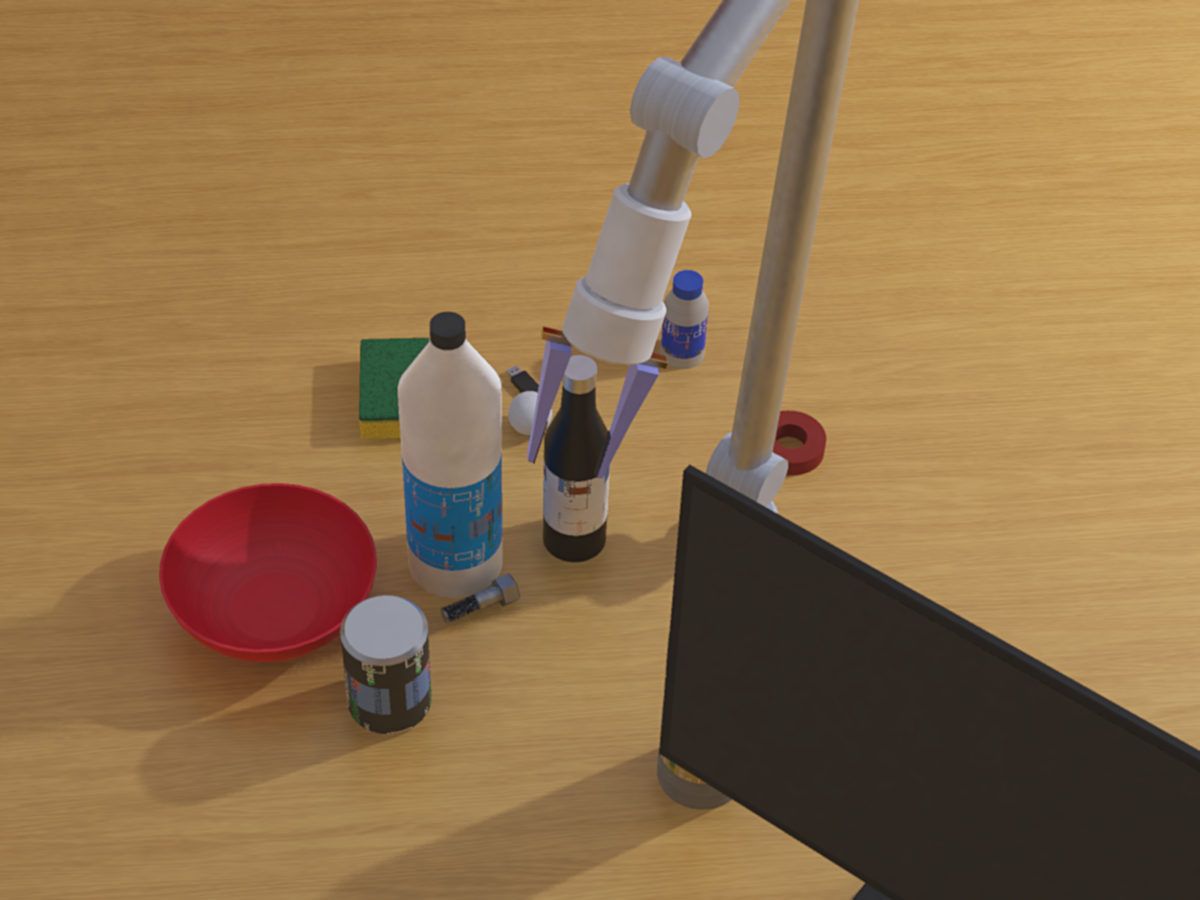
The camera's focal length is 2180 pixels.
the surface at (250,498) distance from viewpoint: 2.0 m
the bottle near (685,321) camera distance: 2.2 m
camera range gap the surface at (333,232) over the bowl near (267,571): 0.3 m
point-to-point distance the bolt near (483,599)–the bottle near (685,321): 0.4 m
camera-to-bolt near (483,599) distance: 2.0 m
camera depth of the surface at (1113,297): 2.3 m
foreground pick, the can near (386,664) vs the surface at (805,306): the can near (386,664)
